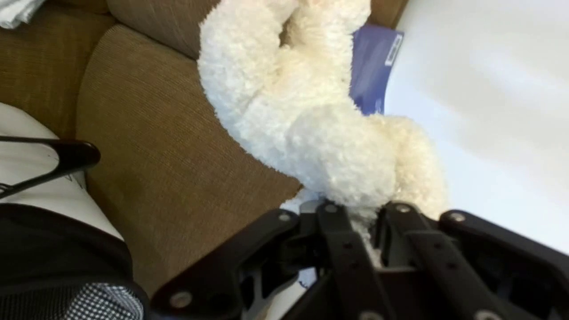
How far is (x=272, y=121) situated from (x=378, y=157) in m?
0.046

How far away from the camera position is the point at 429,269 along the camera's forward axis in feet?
0.285

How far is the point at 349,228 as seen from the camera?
110 millimetres

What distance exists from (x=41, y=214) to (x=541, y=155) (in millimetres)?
623

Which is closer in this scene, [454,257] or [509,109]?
[454,257]

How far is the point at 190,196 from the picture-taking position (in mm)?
504

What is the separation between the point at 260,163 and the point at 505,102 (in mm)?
364

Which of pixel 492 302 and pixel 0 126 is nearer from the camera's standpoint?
pixel 492 302

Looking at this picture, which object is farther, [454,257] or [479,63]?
[479,63]

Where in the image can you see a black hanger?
[76, 156]

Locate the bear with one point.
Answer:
(311,120)

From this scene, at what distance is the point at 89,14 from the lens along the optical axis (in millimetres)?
590

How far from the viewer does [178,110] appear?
0.504 m

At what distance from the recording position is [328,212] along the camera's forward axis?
0.125 metres

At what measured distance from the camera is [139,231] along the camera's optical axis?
548mm

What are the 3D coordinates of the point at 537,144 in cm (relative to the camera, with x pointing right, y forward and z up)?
(34.6, 45.0, 2.4)

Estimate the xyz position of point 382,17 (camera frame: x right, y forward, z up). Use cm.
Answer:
(15.4, 52.8, 23.3)

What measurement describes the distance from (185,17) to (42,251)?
0.368 meters

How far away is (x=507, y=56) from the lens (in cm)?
46.4
